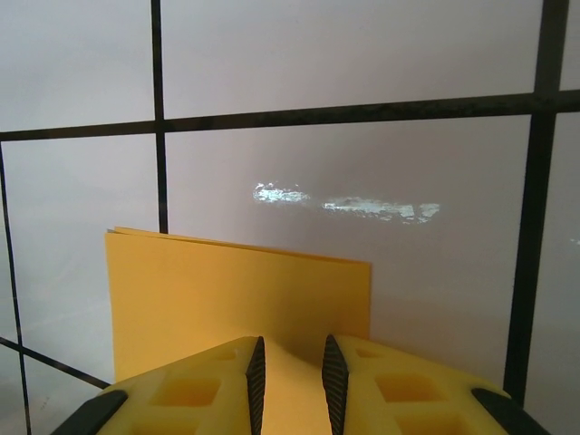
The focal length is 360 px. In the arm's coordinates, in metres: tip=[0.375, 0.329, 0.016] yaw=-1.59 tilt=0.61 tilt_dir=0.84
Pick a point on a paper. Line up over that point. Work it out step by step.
Paper: pixel (188, 294)
Spot straight below the gripper: (304, 347)
Gap right in the image: about -0.041 m
Gap up in the image: about 0.010 m
Image right, in the arm's axes = (cos(yaw), sin(yaw)) = (cos(-1.59), sin(-1.59)) = (-0.019, -1.000)
Image up, in the arm's axes = (-sin(yaw), cos(yaw)) = (1.000, -0.019)
Move = gap right * image right + gap up * image up = -0.041 * (-0.019, -1.000) + 0.010 * (1.000, -0.019) = (0.011, 0.041) m
Target = tip + move = (0.375, 0.329) + (0.011, 0.041) = (0.386, 0.370) m
Length of the move = sqrt(0.011^2 + 0.041^2) = 0.042 m
Lined up already (within 0.02 m)? 0.042 >= 0.02, so no
